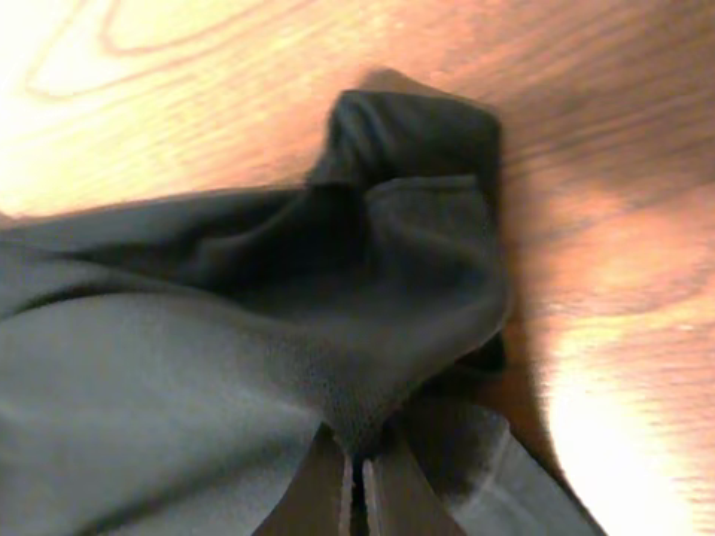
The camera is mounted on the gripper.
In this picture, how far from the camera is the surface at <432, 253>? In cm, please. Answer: 21.3 centimetres
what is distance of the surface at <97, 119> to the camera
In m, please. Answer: 0.324 metres
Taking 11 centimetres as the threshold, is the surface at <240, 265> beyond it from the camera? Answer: yes
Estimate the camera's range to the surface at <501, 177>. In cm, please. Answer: 20.8 centimetres
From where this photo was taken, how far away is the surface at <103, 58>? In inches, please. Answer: 12.7 inches
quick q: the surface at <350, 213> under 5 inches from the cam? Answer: no
